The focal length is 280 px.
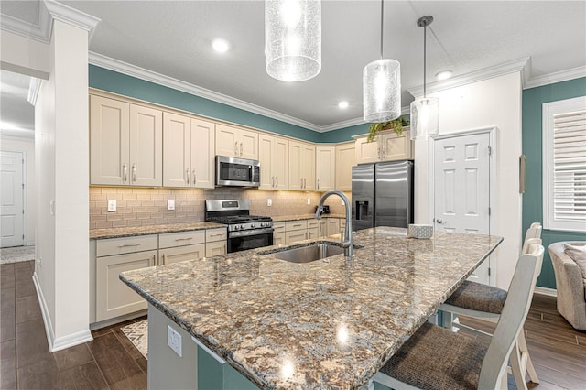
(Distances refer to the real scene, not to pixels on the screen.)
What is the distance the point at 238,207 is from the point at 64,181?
2.32 meters

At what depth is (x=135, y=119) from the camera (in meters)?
3.15

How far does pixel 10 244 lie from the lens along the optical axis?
6535 mm

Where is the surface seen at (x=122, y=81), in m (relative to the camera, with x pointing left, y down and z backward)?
(1.96, -1.31, -3.25)

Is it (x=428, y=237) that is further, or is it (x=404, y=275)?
(x=428, y=237)

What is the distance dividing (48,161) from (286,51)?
2600 millimetres

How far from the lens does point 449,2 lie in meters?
2.23

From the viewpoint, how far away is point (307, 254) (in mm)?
1979

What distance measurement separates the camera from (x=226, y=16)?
2.40 metres

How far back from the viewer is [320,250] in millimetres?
2033

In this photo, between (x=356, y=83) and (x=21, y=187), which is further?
(x=21, y=187)

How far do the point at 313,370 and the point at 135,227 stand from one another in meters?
3.33

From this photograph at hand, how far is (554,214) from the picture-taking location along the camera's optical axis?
351cm

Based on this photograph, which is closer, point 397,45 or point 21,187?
point 397,45

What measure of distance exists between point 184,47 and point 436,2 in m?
2.31

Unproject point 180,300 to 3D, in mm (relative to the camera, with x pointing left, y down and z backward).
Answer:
(367, 346, -928)

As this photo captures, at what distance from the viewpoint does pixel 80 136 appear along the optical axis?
237cm

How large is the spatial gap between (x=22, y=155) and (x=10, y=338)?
6133mm

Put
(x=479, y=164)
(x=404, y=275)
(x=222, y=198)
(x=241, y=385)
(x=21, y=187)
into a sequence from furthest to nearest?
(x=21, y=187), (x=222, y=198), (x=479, y=164), (x=404, y=275), (x=241, y=385)

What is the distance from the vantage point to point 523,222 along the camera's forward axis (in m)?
3.73

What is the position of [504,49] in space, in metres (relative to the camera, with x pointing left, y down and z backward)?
(-2.15, -1.48, -2.89)

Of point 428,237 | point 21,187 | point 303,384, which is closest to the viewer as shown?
point 303,384

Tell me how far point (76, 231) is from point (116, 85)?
176 cm
